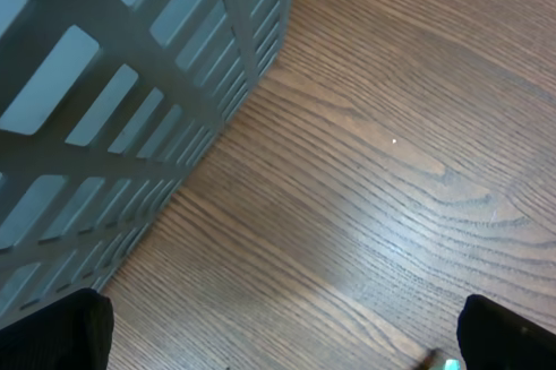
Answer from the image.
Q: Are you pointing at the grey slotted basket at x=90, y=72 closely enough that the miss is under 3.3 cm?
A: no
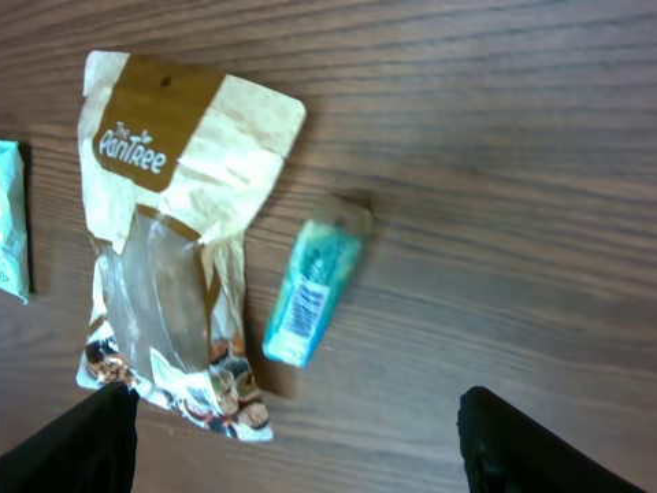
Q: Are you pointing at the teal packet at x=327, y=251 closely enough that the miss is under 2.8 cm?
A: yes
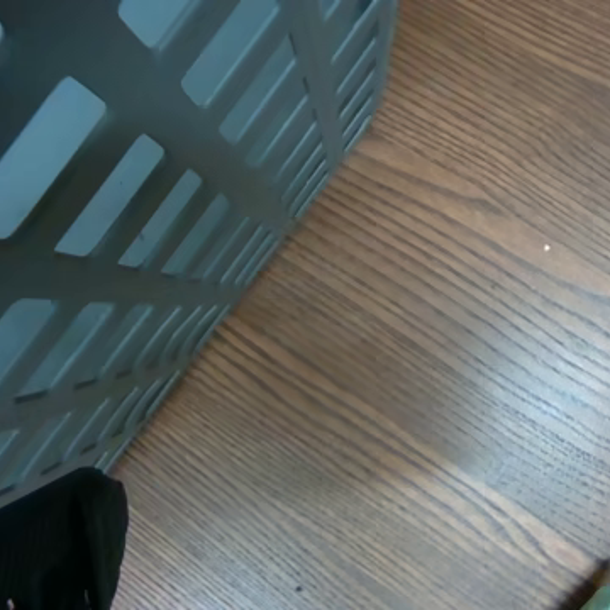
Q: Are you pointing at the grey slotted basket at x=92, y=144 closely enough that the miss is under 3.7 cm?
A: no
